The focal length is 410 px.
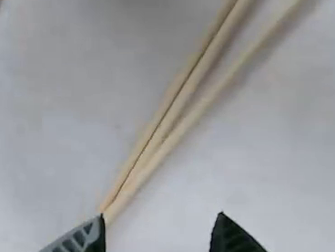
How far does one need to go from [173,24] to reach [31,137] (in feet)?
0.314

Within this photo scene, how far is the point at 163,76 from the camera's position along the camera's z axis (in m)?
0.195

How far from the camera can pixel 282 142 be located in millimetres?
186

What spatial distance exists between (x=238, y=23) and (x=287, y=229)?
9.3 cm

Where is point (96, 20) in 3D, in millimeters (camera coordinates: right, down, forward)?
(-35, -51, 200)

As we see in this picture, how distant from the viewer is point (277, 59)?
0.182m

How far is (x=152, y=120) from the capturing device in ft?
0.651

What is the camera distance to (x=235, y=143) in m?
0.190

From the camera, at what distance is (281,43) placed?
0.595 feet

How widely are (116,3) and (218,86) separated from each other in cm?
6.2

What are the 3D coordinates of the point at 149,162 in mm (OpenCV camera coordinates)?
(-9, 18, 202)

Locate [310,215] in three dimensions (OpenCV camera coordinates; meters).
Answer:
(0.062, 0.039, 0.187)

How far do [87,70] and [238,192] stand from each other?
93 mm

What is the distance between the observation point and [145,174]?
203mm

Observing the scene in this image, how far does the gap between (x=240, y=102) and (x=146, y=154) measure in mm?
51

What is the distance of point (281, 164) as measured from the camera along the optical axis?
7.36 inches

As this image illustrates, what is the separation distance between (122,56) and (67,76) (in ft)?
0.102

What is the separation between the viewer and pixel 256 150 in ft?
0.619
